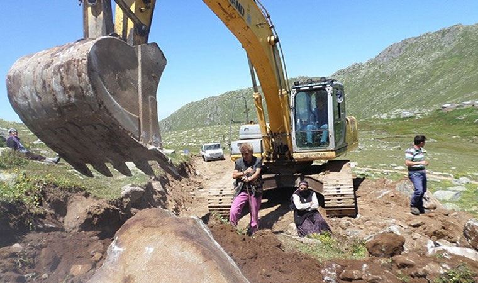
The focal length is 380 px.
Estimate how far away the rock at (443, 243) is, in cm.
581.2
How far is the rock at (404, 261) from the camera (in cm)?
437.1
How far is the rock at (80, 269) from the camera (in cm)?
375.8
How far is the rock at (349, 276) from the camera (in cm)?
412.9
